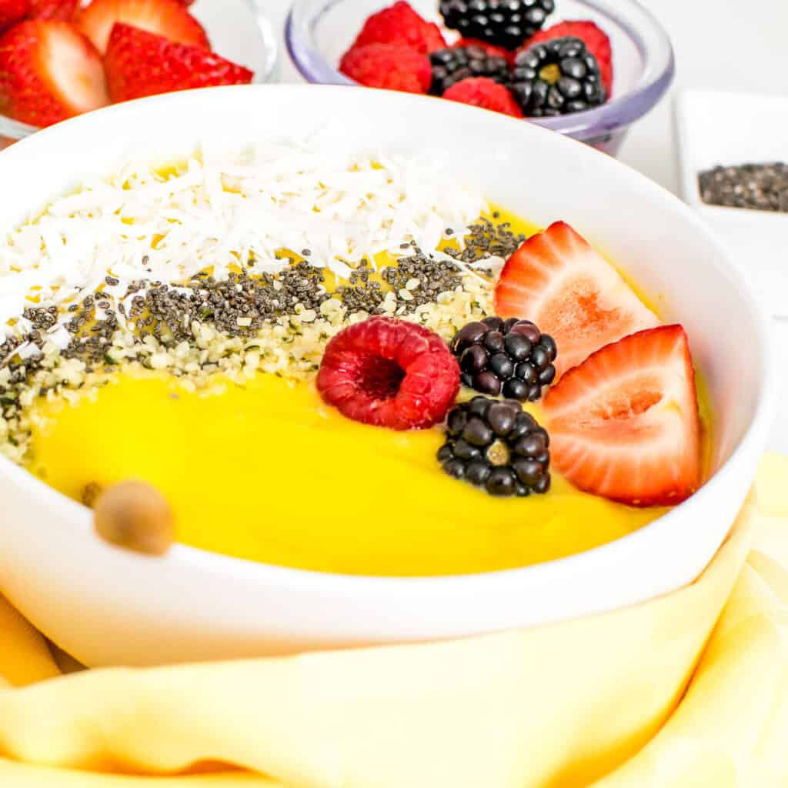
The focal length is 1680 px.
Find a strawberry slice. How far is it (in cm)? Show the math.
Position in the image: (629, 420)
Endpoints: (617, 500), (647, 330)
Apparent size = √((647 - 617)² + (500 - 330)²) = 173 px
Physical size ≈ 2.8 cm
Depth = focal length × physical size / apparent size = 1680 × 2.8 / 173 = 27.2 cm
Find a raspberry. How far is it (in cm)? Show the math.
Position in the image: (388, 374)
Endpoints: (321, 365), (458, 385)
Apparent size = √((458 - 321)² + (385 - 365)²) = 138 px
Physical size ≈ 2.2 cm
Depth = focal length × physical size / apparent size = 1680 × 2.2 / 138 = 26.8 cm
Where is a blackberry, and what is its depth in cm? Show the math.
Position in the image: (496, 448)
Endpoints: (447, 421), (549, 476)
Apparent size = √((549 - 447)² + (476 - 421)²) = 116 px
Physical size ≈ 1.8 cm
Depth = focal length × physical size / apparent size = 1680 × 1.8 / 116 = 26.1 cm
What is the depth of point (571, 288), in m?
0.299
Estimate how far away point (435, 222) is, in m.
0.315
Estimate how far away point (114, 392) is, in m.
0.268
